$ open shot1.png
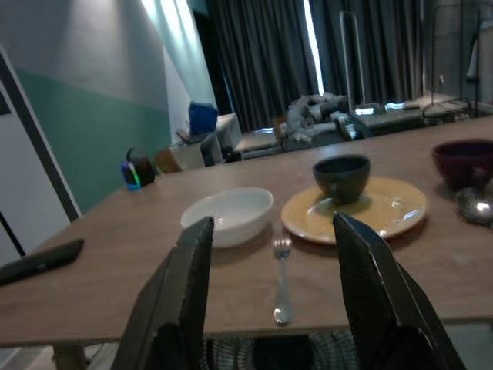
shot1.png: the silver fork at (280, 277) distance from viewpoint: 42.2 centimetres
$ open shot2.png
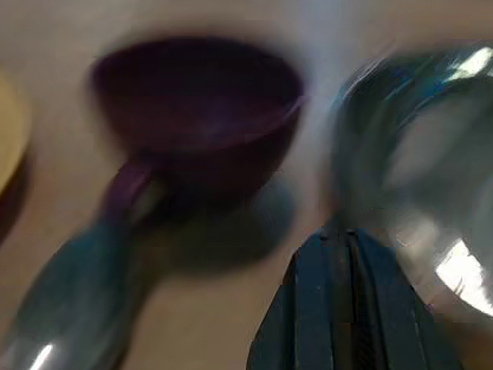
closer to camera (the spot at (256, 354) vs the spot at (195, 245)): the spot at (256, 354)
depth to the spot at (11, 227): 23.6 centimetres
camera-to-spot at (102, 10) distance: 43.6 centimetres
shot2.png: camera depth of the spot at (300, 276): 8.7 centimetres
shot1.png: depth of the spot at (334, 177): 51.8 centimetres
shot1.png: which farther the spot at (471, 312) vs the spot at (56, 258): the spot at (56, 258)
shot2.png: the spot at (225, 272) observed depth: 21.7 centimetres
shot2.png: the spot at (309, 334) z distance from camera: 7.4 centimetres
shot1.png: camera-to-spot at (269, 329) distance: 35.0 centimetres
